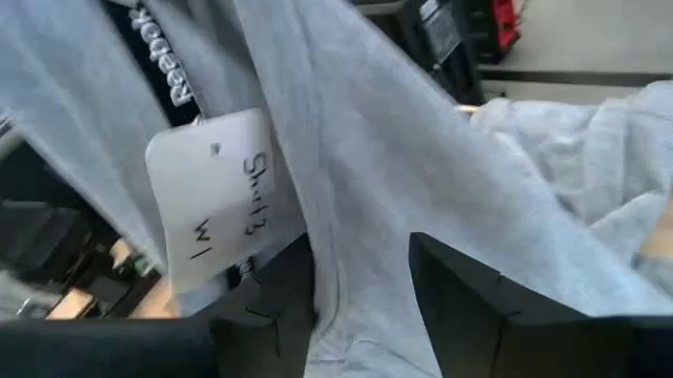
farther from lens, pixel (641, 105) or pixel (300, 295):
pixel (641, 105)
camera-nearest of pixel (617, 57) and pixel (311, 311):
pixel (311, 311)
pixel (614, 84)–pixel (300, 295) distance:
158.8 cm
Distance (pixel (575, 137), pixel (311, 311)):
27.5 cm
